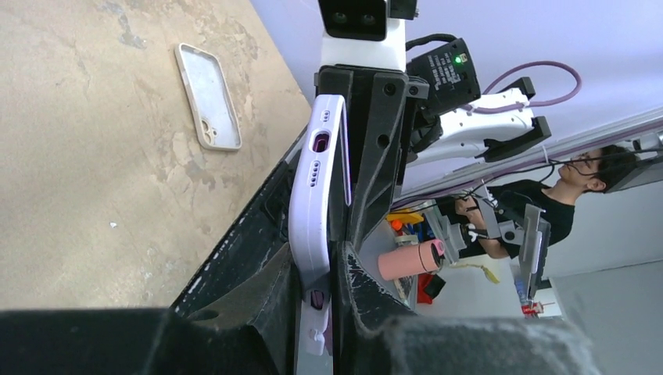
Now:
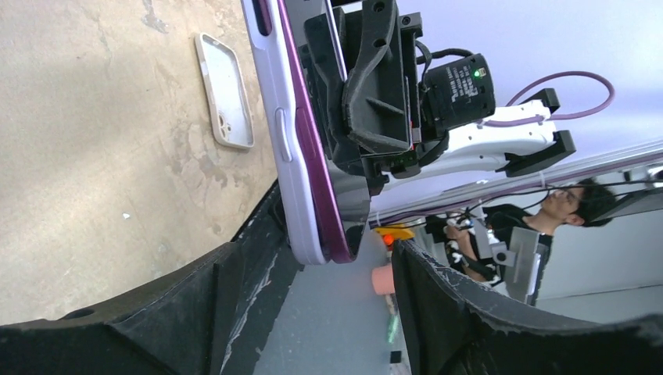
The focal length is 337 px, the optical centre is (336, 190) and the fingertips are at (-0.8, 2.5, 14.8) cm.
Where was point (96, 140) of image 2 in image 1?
[79, 158]
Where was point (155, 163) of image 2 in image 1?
[140, 173]
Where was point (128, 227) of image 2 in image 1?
[116, 235]
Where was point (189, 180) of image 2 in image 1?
[175, 186]
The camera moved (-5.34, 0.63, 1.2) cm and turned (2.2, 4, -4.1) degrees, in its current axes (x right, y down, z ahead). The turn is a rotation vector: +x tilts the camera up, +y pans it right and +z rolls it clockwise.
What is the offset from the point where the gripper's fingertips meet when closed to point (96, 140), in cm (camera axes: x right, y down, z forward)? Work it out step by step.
In image 1: (79, 158)
Lens distortion: small
Without the rotation = (79, 158) rotated by (-2.2, -4, 4.1) degrees = (44, 149)
Shift in x = 44 − 96 = -52 px
Pixels from centre = 44 − 336 = -292 px
Depth = (focal length × move right − pixels from centre × move ahead) / shift = (337 × (-5.34) − (-292) × 1.2) / (-52) = (-1799.58 − (-350.4)) / (-52) = -1449.18 / (-52) = 27.9 cm
Right of the camera ≈ -20.1 cm
Down from the camera ≈ -4.2 cm
Offset = (right, down, depth) − fingertips = (-20.1, -4.2, 27.9) − (-0.8, 2.5, 14.8) = (-19.3, -6.7, 13.1) cm
Between the fingers? no
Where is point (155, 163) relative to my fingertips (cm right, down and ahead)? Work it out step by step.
In image 1: (140, 173)
Lens distortion: small
Without the rotation = (140, 173) rotated by (-2.2, -4, 4.1) degrees = (109, 170)
Shift in x = 109 − 155 = -46 px
Pixels from centre = 109 − 336 = -227 px
Depth = (focal length × move right − pixels from centre × move ahead) / shift = (337 × (-5.34) − (-227) × 1.2) / (-46) = (-1799.58 − (-272.4)) / (-46) = -1527.18 / (-46) = 33.2 cm
Right of the camera = (x − centre x) × depth / focal length = (155 − 336) × 33.2 / 337 = -17.8 cm
Down from the camera = (y − centre y) × depth / focal length = (163 − 190) × 33.2 / 337 = -2.7 cm
Offset = (right, down, depth) − fingertips = (-17.8, -2.7, 33.2) − (-0.8, 2.5, 14.8) = (-17.0, -5.2, 18.4) cm
Between the fingers? no
